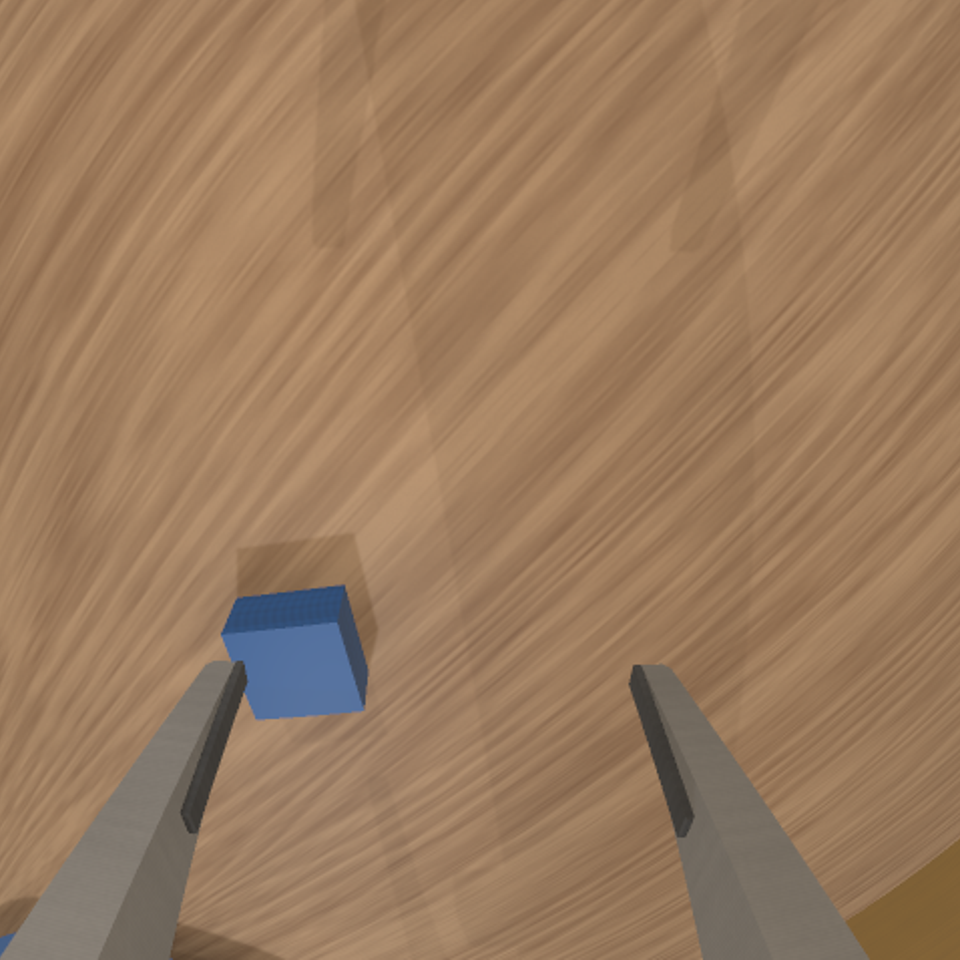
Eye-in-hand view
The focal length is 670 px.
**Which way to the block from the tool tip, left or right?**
left

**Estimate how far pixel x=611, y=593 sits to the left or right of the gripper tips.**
right by 1.8 in

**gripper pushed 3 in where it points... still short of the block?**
no

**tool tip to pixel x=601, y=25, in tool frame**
right by 1.4 in, up by 4.5 in, forward by 2.6 in

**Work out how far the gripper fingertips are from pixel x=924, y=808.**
~11.6 in

